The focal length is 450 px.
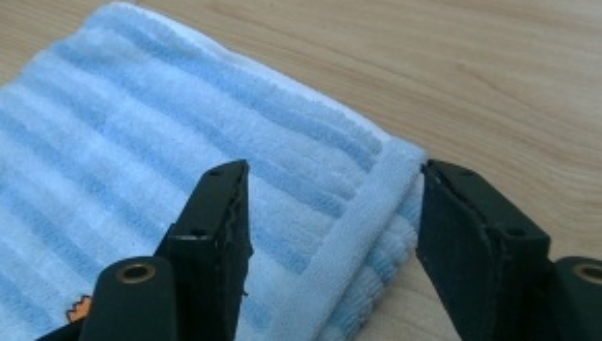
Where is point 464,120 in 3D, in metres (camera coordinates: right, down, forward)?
(0.061, -0.019, 0.169)

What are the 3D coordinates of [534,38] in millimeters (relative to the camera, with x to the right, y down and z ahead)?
(100, -57, 192)

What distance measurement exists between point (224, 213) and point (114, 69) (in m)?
0.11

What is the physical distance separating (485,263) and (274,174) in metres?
0.08

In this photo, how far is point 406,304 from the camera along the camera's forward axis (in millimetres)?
133

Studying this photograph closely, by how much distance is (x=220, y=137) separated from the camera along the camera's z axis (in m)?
0.15

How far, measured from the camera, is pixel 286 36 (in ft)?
0.65

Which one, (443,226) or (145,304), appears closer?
(145,304)

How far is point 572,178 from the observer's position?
0.506 ft

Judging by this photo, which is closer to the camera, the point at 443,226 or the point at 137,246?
the point at 443,226

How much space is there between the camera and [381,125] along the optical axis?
169mm

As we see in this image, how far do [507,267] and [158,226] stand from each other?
0.10m

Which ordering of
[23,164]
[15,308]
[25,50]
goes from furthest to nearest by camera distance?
[25,50] > [23,164] > [15,308]

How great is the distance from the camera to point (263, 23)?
0.20 meters

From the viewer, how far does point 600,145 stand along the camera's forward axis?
0.16m

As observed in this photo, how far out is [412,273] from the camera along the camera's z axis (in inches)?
5.45

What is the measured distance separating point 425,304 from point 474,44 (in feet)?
0.38

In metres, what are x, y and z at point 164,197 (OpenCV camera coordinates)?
(-0.042, 0.008, 0.139)

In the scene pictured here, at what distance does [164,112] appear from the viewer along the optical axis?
0.15 metres

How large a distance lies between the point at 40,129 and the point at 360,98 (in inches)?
4.56

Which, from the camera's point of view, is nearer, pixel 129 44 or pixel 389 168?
pixel 389 168

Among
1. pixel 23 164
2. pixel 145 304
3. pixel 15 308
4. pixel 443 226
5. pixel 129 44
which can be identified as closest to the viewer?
pixel 145 304

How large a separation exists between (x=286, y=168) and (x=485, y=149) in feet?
0.24
